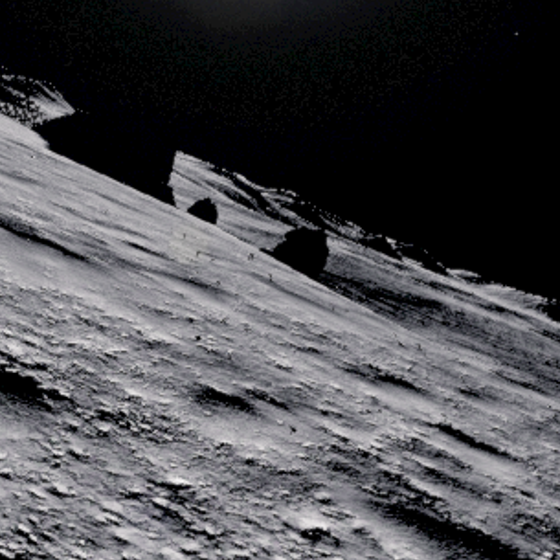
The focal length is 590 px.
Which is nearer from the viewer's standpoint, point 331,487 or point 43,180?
point 331,487

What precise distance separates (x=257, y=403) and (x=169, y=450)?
1.09 m

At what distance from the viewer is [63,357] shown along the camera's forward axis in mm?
2796

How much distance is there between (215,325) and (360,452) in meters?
1.82

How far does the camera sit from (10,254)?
4.22m

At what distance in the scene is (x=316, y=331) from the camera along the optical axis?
640 cm

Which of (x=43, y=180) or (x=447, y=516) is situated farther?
(x=43, y=180)

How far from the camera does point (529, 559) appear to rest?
2899 millimetres

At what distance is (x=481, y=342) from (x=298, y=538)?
2510 inches

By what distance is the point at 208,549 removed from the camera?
5.93ft

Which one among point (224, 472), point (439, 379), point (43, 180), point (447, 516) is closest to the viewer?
point (224, 472)

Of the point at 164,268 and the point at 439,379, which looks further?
the point at 439,379

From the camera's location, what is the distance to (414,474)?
334 centimetres

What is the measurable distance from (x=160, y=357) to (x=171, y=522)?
5.40 ft

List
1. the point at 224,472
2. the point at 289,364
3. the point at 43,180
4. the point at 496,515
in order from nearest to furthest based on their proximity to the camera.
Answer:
1. the point at 224,472
2. the point at 496,515
3. the point at 289,364
4. the point at 43,180

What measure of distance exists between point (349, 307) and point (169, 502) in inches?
306

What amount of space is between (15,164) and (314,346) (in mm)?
7046

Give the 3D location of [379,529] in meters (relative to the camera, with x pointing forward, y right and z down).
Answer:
(2.50, 0.41, 1.07)

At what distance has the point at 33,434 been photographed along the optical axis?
1995 mm

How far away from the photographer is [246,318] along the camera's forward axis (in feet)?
18.1

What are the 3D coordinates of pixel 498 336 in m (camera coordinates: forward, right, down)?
(67.08, 22.37, 6.59)

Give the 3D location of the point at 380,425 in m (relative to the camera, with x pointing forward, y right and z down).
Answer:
(4.01, 0.65, 0.99)

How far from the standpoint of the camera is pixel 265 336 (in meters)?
5.11
